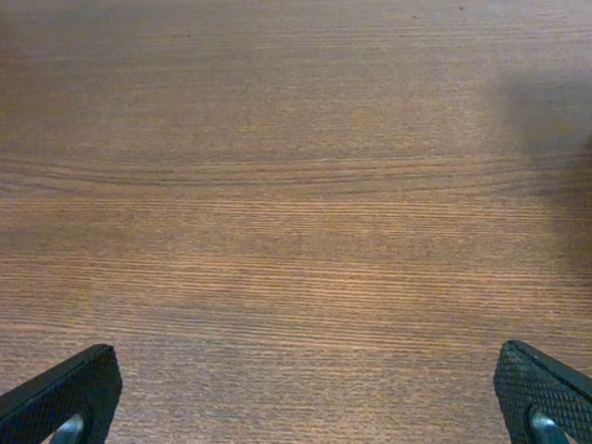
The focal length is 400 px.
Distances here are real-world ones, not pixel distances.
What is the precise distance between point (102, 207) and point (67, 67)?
202 millimetres

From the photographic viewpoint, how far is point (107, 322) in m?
0.232

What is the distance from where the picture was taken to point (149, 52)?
0.395 meters

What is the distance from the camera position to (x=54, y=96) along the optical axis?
1.211ft

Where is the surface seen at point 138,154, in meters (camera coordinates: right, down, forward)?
(-0.120, -0.052, 0.311)

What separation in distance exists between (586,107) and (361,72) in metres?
0.173

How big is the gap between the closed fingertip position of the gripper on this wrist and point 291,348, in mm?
120

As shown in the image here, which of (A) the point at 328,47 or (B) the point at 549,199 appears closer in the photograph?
(B) the point at 549,199

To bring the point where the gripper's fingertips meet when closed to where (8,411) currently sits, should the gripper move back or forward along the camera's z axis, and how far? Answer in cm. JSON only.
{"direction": "back", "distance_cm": 3.1}

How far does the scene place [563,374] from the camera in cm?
7.2

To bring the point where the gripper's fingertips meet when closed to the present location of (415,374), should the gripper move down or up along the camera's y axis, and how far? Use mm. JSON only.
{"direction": "down", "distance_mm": 41}

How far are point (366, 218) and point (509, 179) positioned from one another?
9.9 cm

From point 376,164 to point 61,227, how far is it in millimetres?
220

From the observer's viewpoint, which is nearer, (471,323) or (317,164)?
(471,323)

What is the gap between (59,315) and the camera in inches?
9.38

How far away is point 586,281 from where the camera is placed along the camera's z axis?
0.211 metres

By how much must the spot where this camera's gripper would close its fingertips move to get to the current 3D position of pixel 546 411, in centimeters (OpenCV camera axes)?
(4.6, 0.3, -2.0)

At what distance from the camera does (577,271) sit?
0.214 m

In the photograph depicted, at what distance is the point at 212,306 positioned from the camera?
22.9 centimetres

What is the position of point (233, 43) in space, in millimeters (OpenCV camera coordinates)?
(-60, -172, 388)

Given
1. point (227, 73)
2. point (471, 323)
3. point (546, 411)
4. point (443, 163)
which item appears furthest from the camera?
point (227, 73)

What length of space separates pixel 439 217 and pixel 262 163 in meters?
0.128

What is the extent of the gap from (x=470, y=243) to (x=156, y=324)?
0.187 m

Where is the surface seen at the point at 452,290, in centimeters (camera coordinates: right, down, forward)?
(8.6, 3.8, 21.7)

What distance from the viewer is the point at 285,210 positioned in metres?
0.264

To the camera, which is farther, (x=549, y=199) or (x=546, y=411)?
(x=549, y=199)

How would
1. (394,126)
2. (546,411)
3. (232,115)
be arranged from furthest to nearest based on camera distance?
1. (232,115)
2. (394,126)
3. (546,411)
